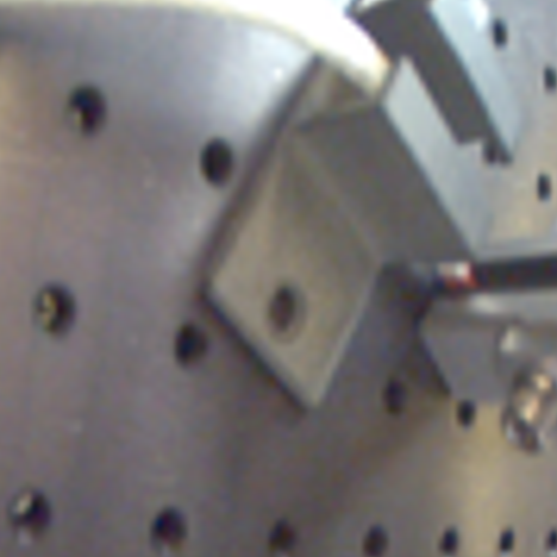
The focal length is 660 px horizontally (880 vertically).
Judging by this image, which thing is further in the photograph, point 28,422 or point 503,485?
point 503,485

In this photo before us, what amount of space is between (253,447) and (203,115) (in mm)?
46

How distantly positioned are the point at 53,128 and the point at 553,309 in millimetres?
84

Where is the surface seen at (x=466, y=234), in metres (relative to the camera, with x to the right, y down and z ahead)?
(0.032, -0.006, 0.111)

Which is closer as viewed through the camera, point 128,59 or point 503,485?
point 128,59

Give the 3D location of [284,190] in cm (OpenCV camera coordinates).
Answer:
(0.1, -1.2, 12.0)

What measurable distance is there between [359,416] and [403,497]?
2.0 centimetres

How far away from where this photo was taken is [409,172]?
0.353 feet

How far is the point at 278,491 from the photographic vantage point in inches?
4.86

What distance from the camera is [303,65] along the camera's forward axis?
0.415ft

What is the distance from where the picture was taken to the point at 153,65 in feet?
0.357

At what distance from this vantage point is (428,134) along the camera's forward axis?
10.6 centimetres

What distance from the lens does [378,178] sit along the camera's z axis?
4.48 inches

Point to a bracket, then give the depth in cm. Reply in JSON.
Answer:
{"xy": [297, 259], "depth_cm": 12.1}

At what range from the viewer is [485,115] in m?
0.118

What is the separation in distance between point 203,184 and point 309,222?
0.84 inches

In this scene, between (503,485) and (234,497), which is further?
(503,485)

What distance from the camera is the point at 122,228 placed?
4.17 inches
